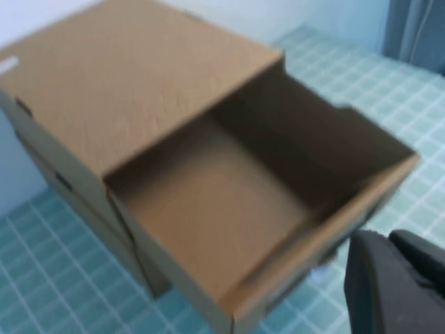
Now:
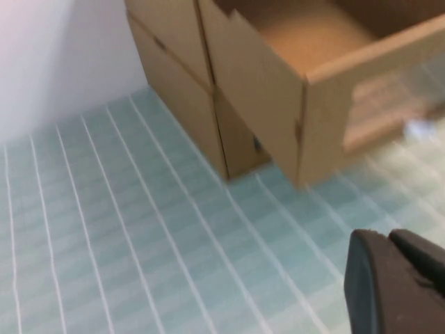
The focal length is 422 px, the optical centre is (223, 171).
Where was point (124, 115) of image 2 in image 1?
[30, 226]
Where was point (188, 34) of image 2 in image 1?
[99, 206]
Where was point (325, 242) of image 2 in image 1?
out of view
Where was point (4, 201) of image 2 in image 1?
out of view
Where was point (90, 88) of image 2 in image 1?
out of view
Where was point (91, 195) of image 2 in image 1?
out of view
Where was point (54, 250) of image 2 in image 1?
out of view
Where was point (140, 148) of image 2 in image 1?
[58, 269]
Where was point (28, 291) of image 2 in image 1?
out of view
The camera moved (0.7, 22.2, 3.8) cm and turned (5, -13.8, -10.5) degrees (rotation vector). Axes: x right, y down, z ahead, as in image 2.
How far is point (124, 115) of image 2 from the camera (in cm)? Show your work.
Match in image 1: (30, 226)
Lens distortion: small
Without the rotation = (30, 226) rotated by (-5, 13.8, 10.5) degrees = (131, 233)
Disparity in y = 233 - 115 = 118 px
Pixels from centre = 233 - 171 = 62 px
Depth = (focal length * move down - pixels from centre * move ahead) / disparity = (422 * 22.2 - 62 * 3.8) / 118 = (9368.4 - 235.6) / 118 = 9132.8 / 118 = 77.4 cm
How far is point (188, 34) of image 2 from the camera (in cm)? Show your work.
Match in image 1: (99, 206)
Lens distortion: small
Without the rotation = (99, 206) rotated by (-5, 13.8, 10.5) degrees = (196, 228)
Disparity in y = 228 - 34 = 194 px
Pixels from centre = 228 - 171 = 57 px
Depth = (focal length * move down - pixels from centre * move ahead) / disparity = (422 * 22.2 - 57 * 3.8) / 194 = (9368.4 - 216.6) / 194 = 9151.8 / 194 = 47.2 cm
